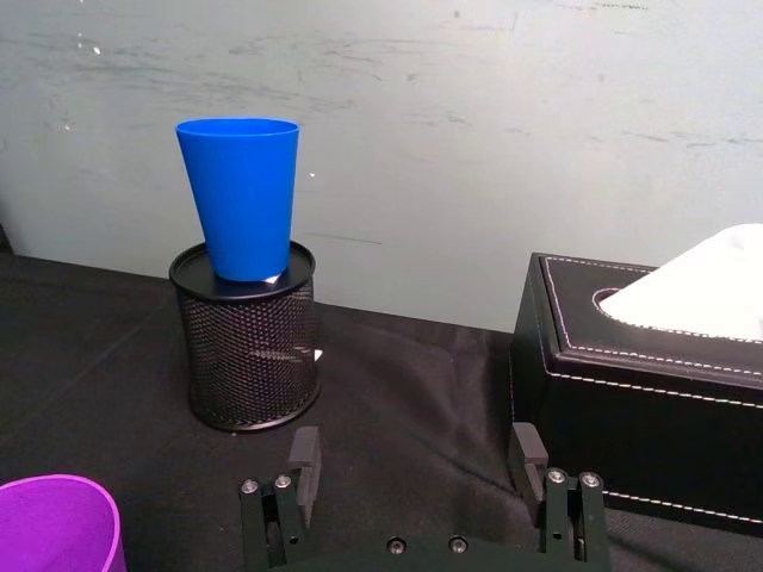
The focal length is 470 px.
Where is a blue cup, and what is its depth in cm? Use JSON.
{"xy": [240, 160], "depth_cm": 22.5}
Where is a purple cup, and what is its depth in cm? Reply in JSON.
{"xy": [60, 518], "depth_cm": 18.4}
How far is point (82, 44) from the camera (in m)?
0.659
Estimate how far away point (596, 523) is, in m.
0.123
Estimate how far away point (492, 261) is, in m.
0.661
